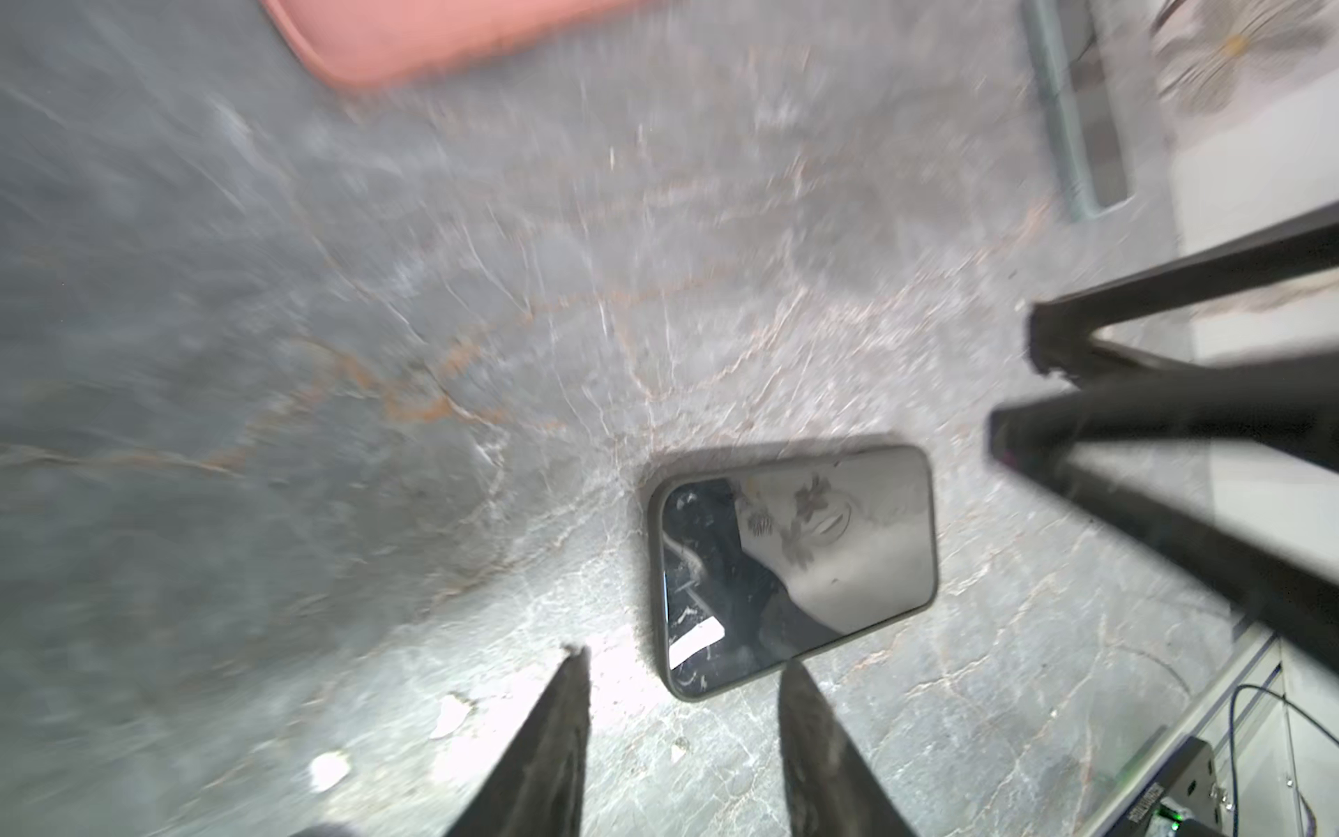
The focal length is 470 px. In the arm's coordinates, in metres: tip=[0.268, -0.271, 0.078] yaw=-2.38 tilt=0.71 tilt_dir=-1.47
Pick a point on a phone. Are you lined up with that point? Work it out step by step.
Phone: pixel (792, 547)
Going straight down, the gripper lands at: (580, 591)
Error right in the image ≈ 0.085 m
Error up in the image ≈ 0.008 m
Image right, in the arm's axes = (cos(yaw), sin(yaw)) = (cos(-2.38), sin(-2.38)) = (-0.724, -0.690)
Image up, in the arm's axes = (-sin(yaw), cos(yaw)) = (0.690, -0.724)
Move = error right * image right + error up * image up = 0.085 * (-0.724, -0.690) + 0.008 * (0.690, -0.724) = (-0.056, -0.064) m
Goal = tip + move = (0.268, -0.271) + (-0.056, -0.064) = (0.212, -0.335) m
Distance to move = sqrt((-0.056)^2 + (-0.064)^2) = 0.085 m
Lined up (within 0.02 m)? 0.085 >= 0.02, so no
